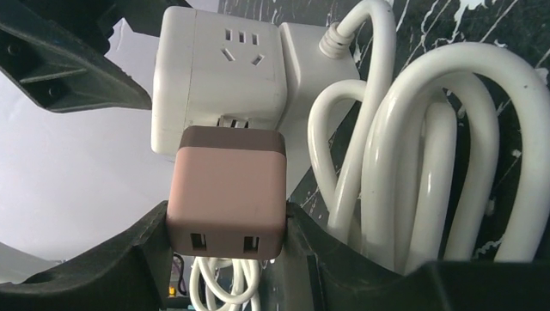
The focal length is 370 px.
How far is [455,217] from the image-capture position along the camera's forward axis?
107 millimetres

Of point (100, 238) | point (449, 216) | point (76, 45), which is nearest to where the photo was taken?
point (449, 216)

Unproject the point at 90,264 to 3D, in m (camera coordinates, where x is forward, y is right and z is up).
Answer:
(0.080, -0.041, -0.024)

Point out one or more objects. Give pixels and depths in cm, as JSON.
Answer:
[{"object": "white cube socket", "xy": [217, 76], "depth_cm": 15.5}, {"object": "pink plug", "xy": [228, 186], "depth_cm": 12.4}]

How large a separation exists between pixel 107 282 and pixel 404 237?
2.99 inches

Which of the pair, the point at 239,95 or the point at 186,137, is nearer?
the point at 186,137

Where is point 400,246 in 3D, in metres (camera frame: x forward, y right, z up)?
(0.104, 0.034, -0.025)

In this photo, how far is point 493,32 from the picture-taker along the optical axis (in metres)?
0.113

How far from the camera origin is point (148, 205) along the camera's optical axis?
810 mm

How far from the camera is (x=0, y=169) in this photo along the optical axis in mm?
669

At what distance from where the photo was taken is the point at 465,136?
0.380ft

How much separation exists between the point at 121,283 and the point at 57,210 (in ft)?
2.645

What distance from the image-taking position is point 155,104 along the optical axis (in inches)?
6.11

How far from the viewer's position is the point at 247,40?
0.170 metres

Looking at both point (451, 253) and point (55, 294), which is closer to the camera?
point (55, 294)

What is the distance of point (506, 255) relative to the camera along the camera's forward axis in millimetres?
92

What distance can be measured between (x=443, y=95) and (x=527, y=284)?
0.257 ft

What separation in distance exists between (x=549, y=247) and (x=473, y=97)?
41mm
